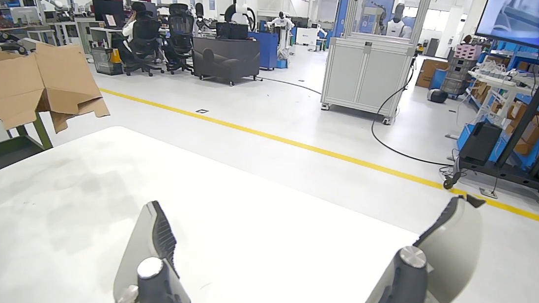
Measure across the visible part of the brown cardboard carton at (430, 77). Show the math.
True size ≈ 59.1 cm
Endpoints: (427, 87), (436, 60)
Size in pixels = sqrt((436 - 427)^2 + (87 - 60)^2) = 28 px
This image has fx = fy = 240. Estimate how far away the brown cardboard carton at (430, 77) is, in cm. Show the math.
Depth = focal length * true size / size in pixels = 240 * 59.1 / 28 = 506.6 cm
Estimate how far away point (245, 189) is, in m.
0.565
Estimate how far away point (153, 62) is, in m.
3.539
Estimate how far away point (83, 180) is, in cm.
52.4
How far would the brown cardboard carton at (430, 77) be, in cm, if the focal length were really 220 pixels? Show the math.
Depth = focal length * true size / size in pixels = 220 * 59.1 / 28 = 464.4 cm
